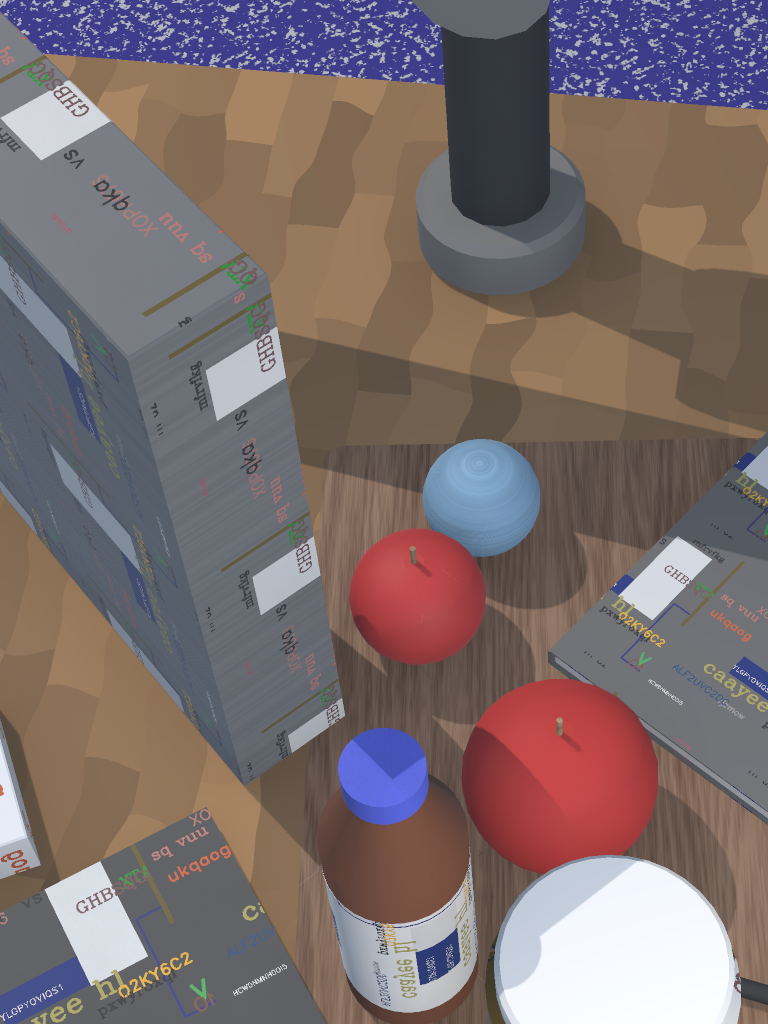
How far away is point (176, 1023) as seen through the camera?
0.800 meters

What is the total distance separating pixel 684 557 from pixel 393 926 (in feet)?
0.854

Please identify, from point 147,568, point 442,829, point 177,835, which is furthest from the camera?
point 177,835

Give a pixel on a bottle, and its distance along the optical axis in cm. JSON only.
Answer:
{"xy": [399, 881], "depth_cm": 70.3}

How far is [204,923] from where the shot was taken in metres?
0.823

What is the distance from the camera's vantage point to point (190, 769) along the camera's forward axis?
0.877 meters

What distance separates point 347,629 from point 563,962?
0.249 meters

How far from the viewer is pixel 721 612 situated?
890 millimetres

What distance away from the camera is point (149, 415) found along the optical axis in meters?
0.659

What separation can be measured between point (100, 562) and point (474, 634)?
165mm

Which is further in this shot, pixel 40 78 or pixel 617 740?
pixel 617 740

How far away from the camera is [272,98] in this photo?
1.113 metres

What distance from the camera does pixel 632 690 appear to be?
2.858 ft

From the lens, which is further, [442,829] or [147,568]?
[147,568]

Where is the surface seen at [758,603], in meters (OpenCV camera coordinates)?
(0.165, 0.040, 0.892)

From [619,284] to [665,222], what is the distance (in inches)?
1.90

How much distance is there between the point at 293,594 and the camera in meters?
0.791

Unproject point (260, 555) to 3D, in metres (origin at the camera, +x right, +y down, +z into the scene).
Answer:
(-0.046, 0.016, 0.757)
